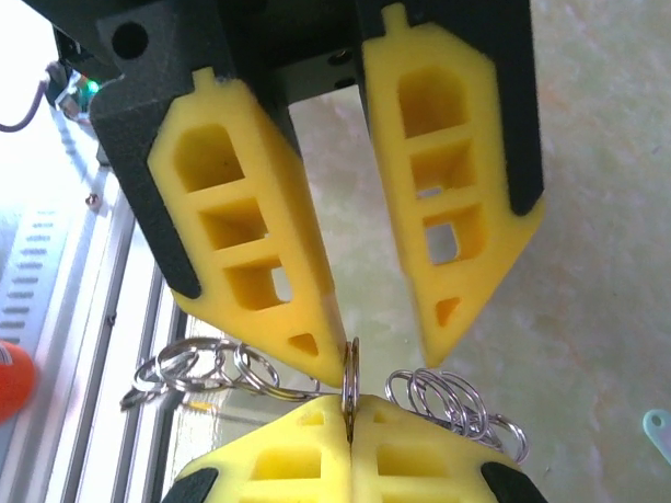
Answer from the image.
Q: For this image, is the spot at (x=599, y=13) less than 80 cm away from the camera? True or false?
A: True
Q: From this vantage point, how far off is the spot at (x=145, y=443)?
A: Roughly 26.5 cm
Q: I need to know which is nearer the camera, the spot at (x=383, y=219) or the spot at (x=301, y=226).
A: The spot at (x=301, y=226)
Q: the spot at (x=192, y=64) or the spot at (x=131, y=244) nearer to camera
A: The spot at (x=192, y=64)
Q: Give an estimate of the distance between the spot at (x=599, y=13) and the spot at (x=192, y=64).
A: Roughly 47.2 cm
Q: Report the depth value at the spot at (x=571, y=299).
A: Roughly 29.2 cm
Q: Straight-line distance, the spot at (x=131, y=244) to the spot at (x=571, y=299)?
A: Roughly 31.9 cm
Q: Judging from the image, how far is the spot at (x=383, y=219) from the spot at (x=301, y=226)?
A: Roughly 24.0 cm
